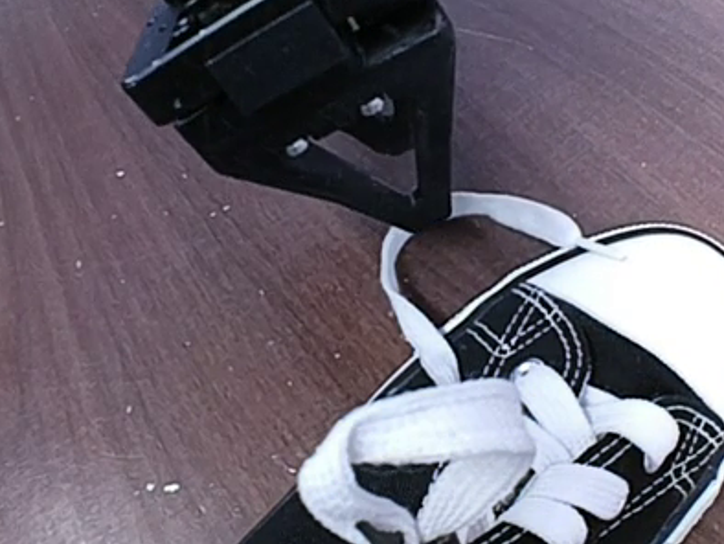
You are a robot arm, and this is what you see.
How far off is the point at 554,535 from the point at 131,76? Measure in m. Tell me briefly. Roughly 0.126 m.
Would you say the point at 37,225 lies more than 0.1 m from where the camera is? Reply YES or NO. YES.
Estimate depth: the point at 554,535. Measure in m. Answer in a sentence. I'd estimate 0.111 m.
distance from camera to the point at 557,508? Measure in m. Tell me briefly. Close to 0.115 m.
Give the depth of the point at 190,394 relative to the camera. Measure in m. Answer in a sentence. I'd estimate 0.199 m.
what depth is the point at 443,113 at
Measure in m. Tell me briefly. Looks like 0.155 m.
